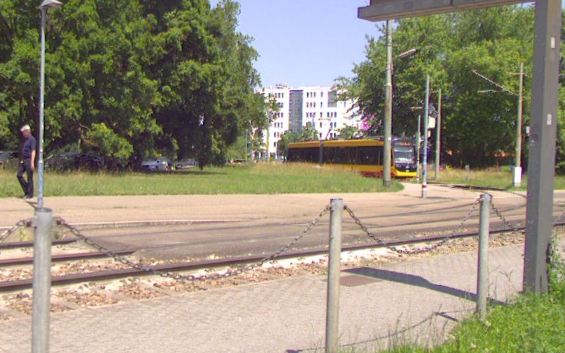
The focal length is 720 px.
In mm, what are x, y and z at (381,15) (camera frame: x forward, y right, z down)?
(7410, 933, -1527)

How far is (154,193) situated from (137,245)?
35.1 ft

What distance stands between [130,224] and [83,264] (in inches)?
148

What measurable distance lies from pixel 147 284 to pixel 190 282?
2.26 feet

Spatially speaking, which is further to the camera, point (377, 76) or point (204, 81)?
point (377, 76)

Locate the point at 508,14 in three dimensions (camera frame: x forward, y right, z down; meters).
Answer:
(79.00, 22.20, -15.82)

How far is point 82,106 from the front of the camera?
33892 mm

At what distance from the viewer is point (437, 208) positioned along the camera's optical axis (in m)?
22.1

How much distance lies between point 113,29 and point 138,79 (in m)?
2.93

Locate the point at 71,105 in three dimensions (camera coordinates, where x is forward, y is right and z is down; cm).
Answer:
(3194, -969, -315)

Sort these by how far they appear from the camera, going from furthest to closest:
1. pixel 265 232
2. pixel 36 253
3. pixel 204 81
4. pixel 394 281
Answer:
1. pixel 204 81
2. pixel 265 232
3. pixel 36 253
4. pixel 394 281

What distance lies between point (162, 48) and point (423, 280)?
3671 cm

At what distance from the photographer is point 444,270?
8593 mm

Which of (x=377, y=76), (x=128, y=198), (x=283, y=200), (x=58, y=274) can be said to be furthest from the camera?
(x=377, y=76)

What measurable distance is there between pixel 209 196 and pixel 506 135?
211 feet

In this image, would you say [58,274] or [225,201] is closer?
[58,274]

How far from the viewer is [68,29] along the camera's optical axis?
3676 centimetres

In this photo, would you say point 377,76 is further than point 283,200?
Yes

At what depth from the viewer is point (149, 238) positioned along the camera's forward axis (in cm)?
1157

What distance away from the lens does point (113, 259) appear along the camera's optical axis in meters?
9.93

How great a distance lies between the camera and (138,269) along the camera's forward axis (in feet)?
27.8

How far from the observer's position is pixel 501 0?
79464 mm

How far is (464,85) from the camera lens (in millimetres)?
78102
